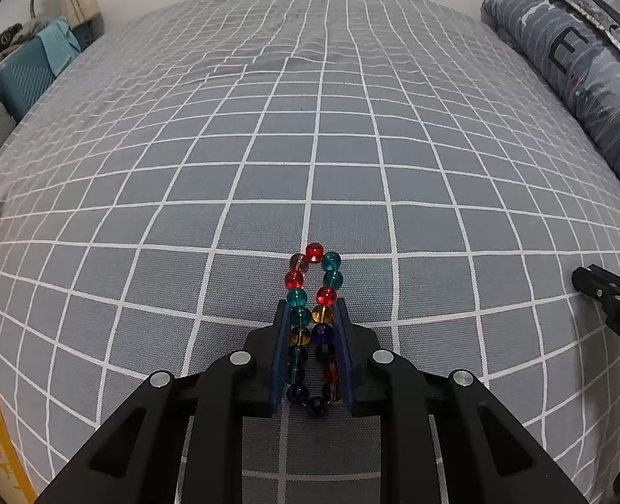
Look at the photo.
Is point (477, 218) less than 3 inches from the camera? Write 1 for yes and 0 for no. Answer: 0
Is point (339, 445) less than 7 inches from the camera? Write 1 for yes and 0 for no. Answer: 1
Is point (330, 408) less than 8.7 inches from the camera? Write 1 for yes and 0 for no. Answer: 1
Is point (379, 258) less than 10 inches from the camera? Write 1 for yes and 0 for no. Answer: 1
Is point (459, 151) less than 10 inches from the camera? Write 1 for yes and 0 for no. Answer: 1
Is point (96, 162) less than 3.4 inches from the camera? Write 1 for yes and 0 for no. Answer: 0
